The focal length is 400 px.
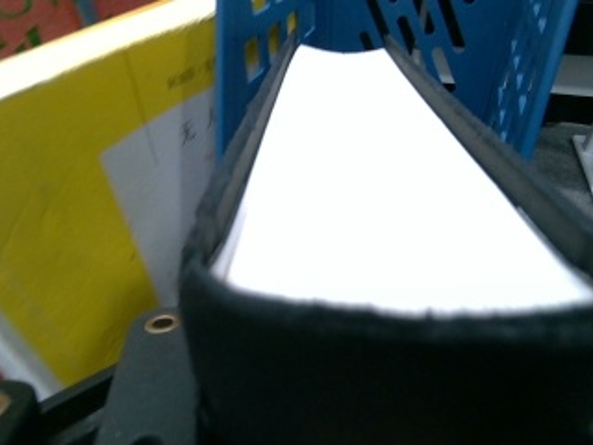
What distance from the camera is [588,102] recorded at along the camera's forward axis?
1.83m

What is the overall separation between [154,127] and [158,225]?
0.03 metres

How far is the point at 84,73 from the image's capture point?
90mm

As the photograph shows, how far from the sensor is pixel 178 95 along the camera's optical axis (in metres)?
0.12

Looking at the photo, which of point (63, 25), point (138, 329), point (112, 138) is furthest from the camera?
point (63, 25)

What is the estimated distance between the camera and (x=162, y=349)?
7.2cm

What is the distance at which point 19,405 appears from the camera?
61 mm

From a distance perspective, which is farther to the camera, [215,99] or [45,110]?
[215,99]

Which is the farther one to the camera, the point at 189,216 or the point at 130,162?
the point at 189,216

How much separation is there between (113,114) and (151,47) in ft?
0.07

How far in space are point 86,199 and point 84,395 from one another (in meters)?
0.05

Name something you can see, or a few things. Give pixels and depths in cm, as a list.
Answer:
- yellow book (32, 177): 8.6 cm

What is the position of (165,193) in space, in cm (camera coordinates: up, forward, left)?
(0.9, 12.3, 3.9)

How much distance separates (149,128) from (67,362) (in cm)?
6.6

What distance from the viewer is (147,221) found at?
11.9cm

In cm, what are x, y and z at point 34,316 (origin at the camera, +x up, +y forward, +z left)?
(-2.2, 9.5, 6.2)

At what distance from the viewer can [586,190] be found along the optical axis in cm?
155.1

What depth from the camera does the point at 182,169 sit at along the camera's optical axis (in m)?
0.13
